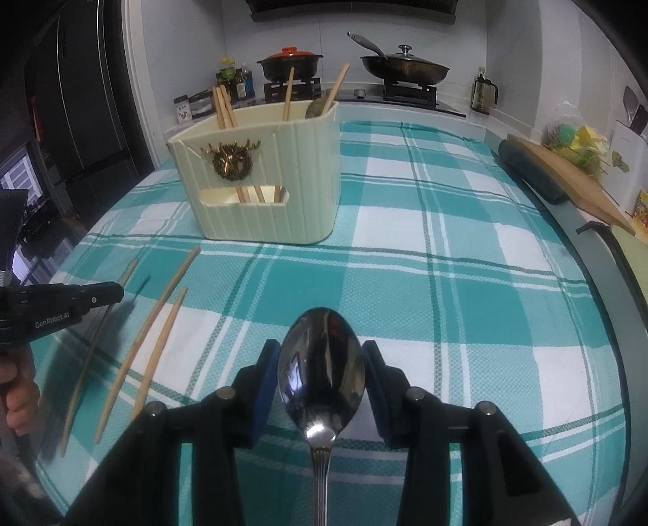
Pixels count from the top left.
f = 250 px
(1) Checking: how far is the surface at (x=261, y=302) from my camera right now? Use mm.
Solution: 201 mm.
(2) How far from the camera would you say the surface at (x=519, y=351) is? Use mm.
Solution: 149 mm.
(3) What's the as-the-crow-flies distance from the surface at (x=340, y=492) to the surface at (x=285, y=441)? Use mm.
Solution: 47 mm.
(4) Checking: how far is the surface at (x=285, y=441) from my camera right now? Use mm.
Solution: 128 mm.
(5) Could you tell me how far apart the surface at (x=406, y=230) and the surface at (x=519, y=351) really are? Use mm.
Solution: 169 mm.
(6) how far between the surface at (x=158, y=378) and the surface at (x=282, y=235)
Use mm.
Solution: 173 mm.
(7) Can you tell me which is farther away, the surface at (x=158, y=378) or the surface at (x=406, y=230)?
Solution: The surface at (x=406, y=230).
